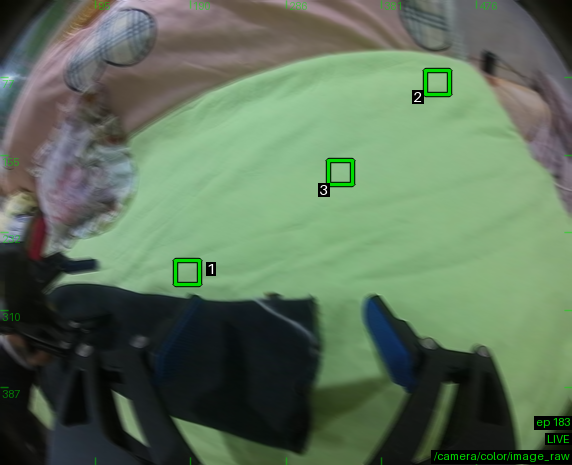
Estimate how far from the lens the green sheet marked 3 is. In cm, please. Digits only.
18.4
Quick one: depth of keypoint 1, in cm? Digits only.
18.8
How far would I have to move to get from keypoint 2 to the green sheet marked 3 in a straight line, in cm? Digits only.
23.6
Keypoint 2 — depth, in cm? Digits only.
19.8
